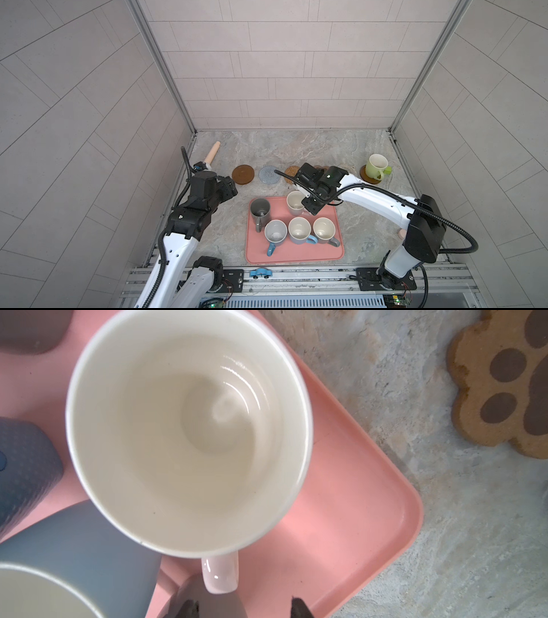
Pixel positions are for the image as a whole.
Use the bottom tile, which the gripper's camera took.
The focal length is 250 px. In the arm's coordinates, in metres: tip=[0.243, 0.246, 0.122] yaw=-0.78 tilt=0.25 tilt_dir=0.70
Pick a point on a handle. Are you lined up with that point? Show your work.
Handle: at (220, 574)
Where the gripper would land: (241, 574)
Gap right in the picture ≈ -0.009 m
Gap up in the picture ≈ 0.001 m
Picture right, in the arm's axes = (cos(yaw), sin(yaw)) = (cos(-0.78), sin(-0.78)) = (0.711, -0.703)
Picture up, in the arm's axes = (-sin(yaw), cos(yaw)) = (0.703, 0.711)
Move = gap right × picture right + gap up × picture up = -0.009 × (0.711, -0.703) + 0.001 × (0.703, 0.711) = (-0.006, 0.007) m
Target = tip + move = (0.243, 0.246) + (-0.006, 0.007) = (0.237, 0.253) m
Distance to move = √((-0.006)² + 0.007²) = 0.009 m
Lined up (within 0.02 m)? 0.009 < 0.02, so yes
